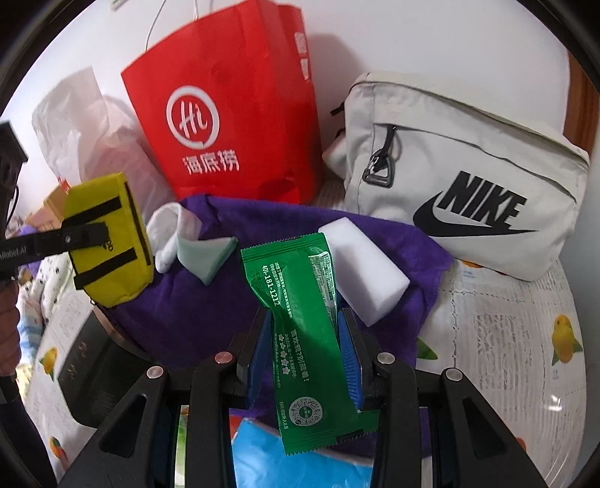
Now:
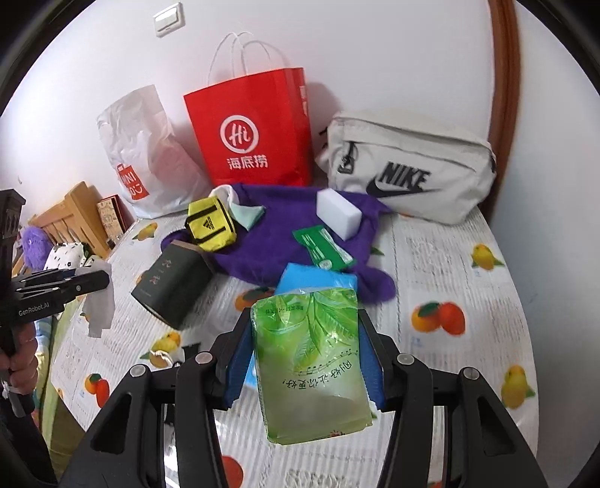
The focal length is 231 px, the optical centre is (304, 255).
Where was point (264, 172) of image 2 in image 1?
[236, 178]
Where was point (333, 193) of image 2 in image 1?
[353, 231]
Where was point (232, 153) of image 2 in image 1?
[186, 149]
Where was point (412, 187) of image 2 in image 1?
[495, 223]
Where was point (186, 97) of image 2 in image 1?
[123, 74]
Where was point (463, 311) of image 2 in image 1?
[526, 445]
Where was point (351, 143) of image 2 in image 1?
[390, 129]
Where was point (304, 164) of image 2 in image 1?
[303, 166]
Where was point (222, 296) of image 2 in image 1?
hidden
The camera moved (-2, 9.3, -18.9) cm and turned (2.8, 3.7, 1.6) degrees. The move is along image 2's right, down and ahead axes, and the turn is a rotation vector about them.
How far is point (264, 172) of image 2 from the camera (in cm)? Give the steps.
In image 1: (236, 178)
Lens distortion: small
Corrected for the turn = (236, 178) rotated by (-2.8, -3.7, -1.6) degrees = (219, 191)
Disparity in x = 219 − 264 = -45 px
Pixels from centre = 219 − 304 = -85 px
Depth = (focal length × move right − pixels from centre × move ahead) / disparity = (231 × (-2) − (-85) × (-18.9)) / (-45) = (-462 − 1606.5) / (-45) = -2068.5 / (-45) = 46.0 cm
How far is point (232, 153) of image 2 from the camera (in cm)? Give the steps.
In image 1: (186, 149)
Lens distortion: too large to triangulate
Depth ≈ 43.5 cm
